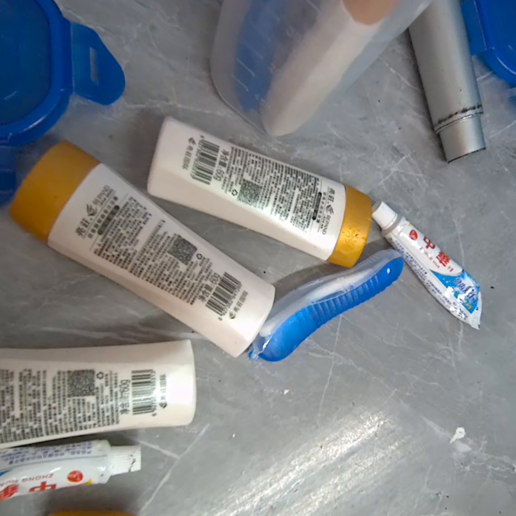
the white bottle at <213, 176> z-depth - 20.7 cm
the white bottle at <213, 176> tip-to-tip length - 11.6 cm
